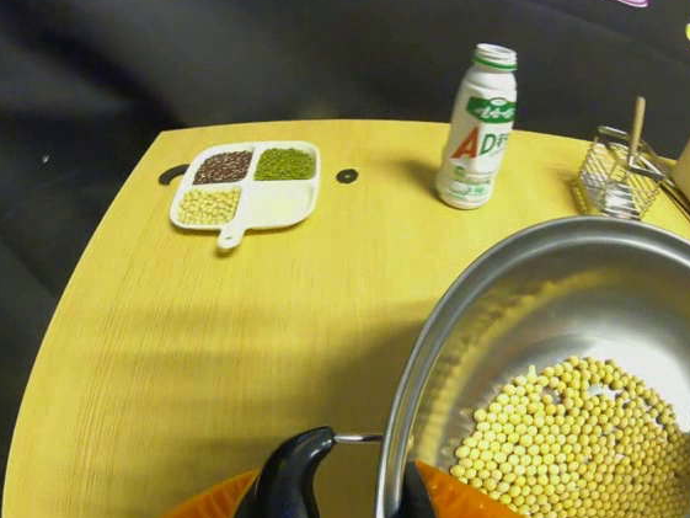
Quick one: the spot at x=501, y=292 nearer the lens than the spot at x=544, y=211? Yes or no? Yes.
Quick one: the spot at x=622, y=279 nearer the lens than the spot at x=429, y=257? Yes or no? Yes.
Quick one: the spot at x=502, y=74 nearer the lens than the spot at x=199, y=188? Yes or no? Yes.
